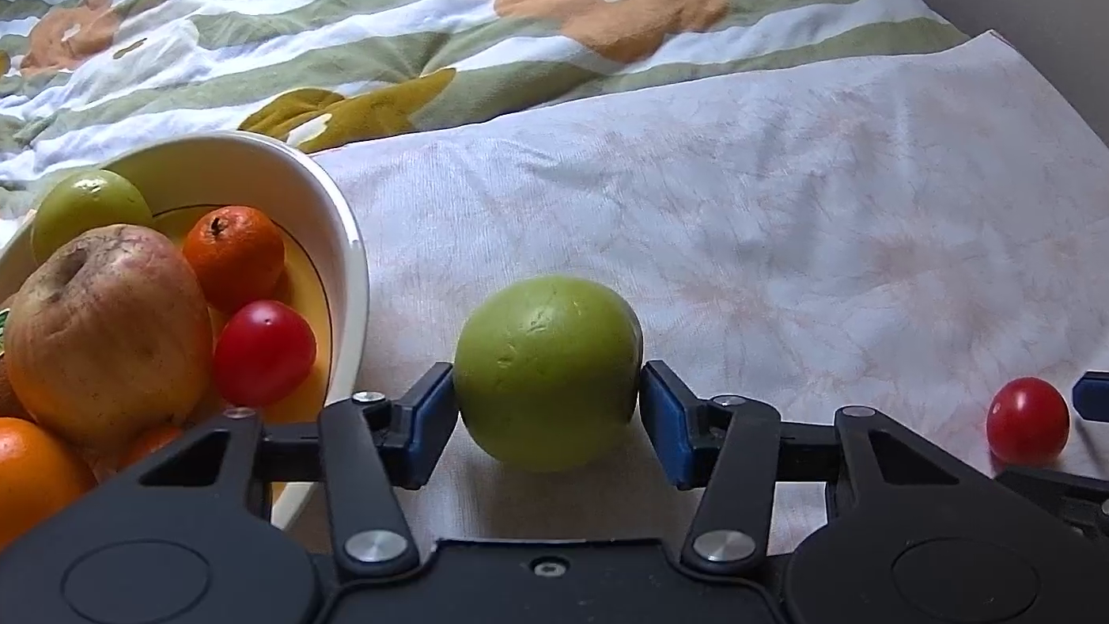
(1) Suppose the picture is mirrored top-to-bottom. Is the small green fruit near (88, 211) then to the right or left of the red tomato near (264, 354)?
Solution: Left
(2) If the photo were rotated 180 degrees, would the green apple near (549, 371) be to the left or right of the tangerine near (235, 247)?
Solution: Left
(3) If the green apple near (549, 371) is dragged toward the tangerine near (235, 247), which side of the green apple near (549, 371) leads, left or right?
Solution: Left
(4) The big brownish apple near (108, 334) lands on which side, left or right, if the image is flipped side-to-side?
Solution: Right
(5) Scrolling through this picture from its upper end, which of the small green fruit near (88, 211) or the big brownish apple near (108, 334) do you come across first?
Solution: The small green fruit
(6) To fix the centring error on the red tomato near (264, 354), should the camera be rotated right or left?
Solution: Left
